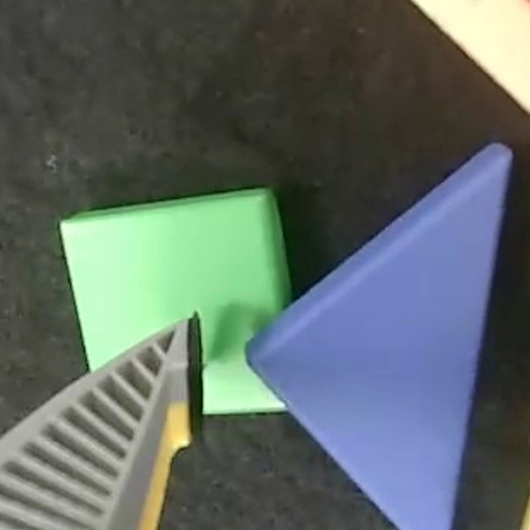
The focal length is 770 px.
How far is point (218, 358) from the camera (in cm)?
12.2
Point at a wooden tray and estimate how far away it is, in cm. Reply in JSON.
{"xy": [512, 31], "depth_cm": 10.3}
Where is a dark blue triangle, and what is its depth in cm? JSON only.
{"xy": [399, 331], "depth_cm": 10.9}
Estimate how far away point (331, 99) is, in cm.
11.6
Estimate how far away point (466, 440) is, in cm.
11.4
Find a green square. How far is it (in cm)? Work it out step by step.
Pixel: (171, 285)
Endpoints: (80, 326), (288, 296)
Apparent size = √((288 − 80)² + (326 − 296)²) = 210 px
Physical size ≈ 3.5 cm
Depth = focal length × physical size ÷ apparent size = 770 × 3.5 ÷ 210 = 12.8 cm
